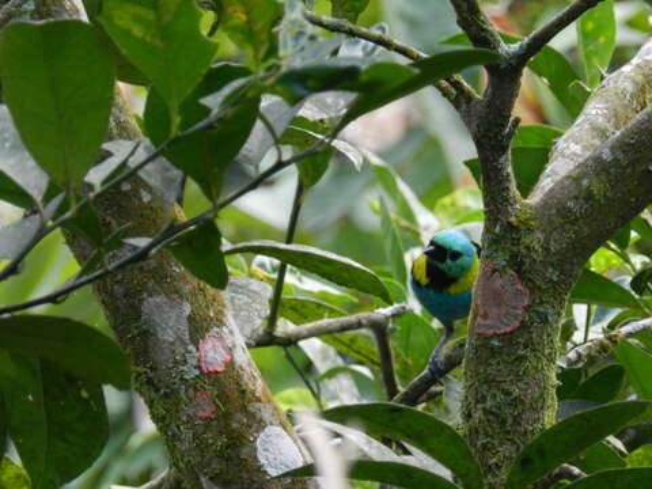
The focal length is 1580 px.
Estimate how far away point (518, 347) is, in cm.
105.5
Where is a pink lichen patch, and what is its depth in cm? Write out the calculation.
Location: (499, 300)
Opposite edges: (499, 268), (499, 333)
Apparent size = 333 - 268 = 65 px
True size ~ 4.4 cm
Distance from the camera = focal length * true size / apparent size = 1580 * 4.4 / 65 = 107.0 cm
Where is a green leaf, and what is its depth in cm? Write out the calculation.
Location: (318, 265)
Opposite edges: (226, 249), (386, 290)
Apparent size = sqrt((386 - 226)**2 + (290 - 249)**2) = 165 px
True size ~ 10.8 cm
Distance from the camera = focal length * true size / apparent size = 1580 * 10.8 / 165 = 103.4 cm
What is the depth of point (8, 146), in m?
0.952
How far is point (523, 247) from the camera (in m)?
1.054
